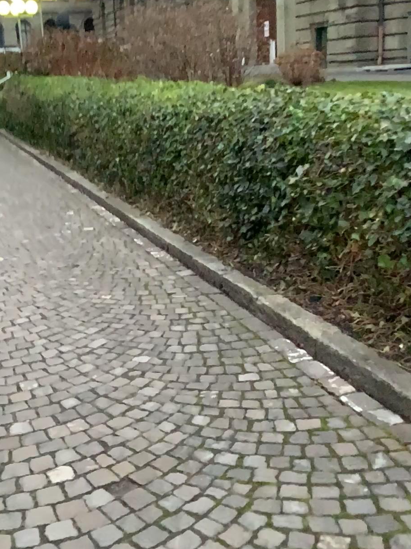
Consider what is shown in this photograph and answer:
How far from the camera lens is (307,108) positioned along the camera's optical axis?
4624 millimetres

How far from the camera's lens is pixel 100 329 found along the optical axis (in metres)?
4.09

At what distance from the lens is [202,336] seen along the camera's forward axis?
155 inches

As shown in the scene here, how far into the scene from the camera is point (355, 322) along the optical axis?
379 centimetres

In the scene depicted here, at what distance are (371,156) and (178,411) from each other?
1646mm

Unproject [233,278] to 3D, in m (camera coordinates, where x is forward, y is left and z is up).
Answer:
(4.77, -0.18, -0.03)

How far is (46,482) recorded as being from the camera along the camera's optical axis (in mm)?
2592

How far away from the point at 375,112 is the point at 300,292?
3.69 ft

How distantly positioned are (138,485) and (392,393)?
1.19 m

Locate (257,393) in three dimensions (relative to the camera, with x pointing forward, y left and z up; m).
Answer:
(3.24, -0.23, -0.53)

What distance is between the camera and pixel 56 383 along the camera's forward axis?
341cm

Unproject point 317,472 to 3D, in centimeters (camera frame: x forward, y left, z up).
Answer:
(259, -39, -69)

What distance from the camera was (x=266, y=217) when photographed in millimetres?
4767

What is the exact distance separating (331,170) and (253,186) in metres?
0.93

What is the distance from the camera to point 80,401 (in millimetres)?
3221

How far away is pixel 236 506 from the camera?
241cm
